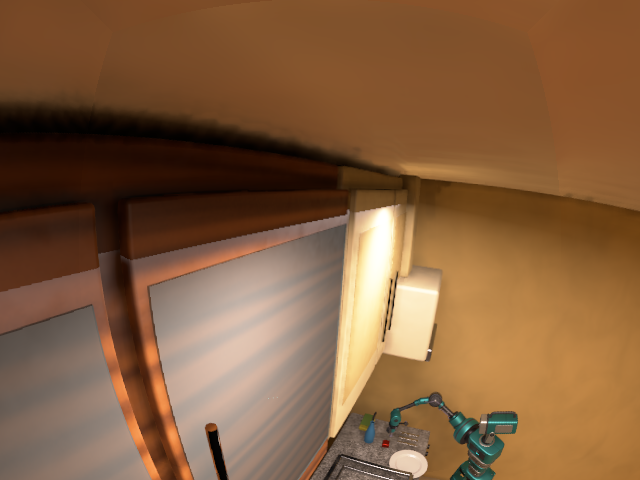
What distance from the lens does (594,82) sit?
8.9 centimetres

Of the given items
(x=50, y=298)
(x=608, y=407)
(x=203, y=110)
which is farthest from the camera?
(x=608, y=407)

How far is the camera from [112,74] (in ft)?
0.429

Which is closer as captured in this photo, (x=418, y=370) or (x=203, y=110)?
(x=203, y=110)

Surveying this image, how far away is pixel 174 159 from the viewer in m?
0.299

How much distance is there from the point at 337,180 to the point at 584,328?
2165 millimetres

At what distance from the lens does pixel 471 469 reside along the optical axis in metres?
1.464

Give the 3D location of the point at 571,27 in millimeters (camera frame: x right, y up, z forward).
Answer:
(83, 71, 60)

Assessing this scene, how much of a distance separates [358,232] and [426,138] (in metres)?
0.495

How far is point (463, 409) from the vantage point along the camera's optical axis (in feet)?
6.644

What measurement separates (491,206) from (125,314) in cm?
202.0

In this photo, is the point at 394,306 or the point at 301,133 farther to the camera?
the point at 394,306

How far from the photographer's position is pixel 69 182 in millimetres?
194

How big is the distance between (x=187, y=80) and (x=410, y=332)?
5.191ft

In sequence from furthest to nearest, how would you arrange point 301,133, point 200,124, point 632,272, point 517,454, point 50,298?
1. point 517,454
2. point 632,272
3. point 301,133
4. point 200,124
5. point 50,298

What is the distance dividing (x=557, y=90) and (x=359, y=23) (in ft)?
0.370

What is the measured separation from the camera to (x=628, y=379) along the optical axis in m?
1.369

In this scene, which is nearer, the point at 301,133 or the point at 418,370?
the point at 301,133

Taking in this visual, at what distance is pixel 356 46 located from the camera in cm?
11.6

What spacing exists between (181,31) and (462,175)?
1.136 meters

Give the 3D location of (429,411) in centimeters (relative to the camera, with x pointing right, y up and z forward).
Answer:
(90.3, -141.5, 215.1)

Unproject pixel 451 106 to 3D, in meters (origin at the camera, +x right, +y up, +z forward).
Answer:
(0.095, 0.096, 0.194)

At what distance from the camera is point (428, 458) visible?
2.209m
